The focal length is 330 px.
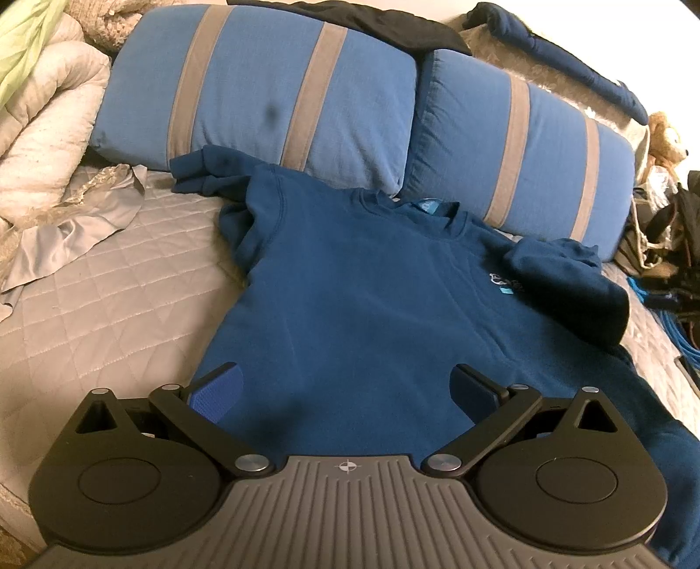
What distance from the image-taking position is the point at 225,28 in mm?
357

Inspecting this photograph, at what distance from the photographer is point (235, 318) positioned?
193mm

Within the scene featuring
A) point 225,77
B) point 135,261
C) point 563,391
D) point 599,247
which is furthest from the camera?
point 599,247

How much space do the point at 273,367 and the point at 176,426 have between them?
0.386 ft

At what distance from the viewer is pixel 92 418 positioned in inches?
2.64

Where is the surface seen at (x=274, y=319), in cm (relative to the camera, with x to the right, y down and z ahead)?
(-4.6, 1.8, 20.2)

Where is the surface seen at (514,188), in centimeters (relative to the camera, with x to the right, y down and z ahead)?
(29.1, -17.7, 49.3)

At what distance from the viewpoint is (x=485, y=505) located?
47 millimetres

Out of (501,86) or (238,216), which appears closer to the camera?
(238,216)

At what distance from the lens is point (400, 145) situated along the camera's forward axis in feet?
1.581

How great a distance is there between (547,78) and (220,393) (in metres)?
0.799

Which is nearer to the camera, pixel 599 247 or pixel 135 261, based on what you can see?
pixel 135 261

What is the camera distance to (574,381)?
252 millimetres

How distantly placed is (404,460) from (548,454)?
0.110ft

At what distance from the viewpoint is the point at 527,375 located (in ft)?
0.804

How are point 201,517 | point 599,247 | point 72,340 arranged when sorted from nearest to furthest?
point 201,517 < point 72,340 < point 599,247

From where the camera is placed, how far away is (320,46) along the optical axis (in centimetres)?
40.4

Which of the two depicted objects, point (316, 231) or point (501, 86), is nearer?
point (316, 231)

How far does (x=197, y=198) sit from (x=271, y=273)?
11.19 inches

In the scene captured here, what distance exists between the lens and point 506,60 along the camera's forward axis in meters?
0.490

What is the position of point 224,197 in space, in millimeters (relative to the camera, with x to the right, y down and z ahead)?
(-178, -135, 433)

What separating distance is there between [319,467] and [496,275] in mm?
397

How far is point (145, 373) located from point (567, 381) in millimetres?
357
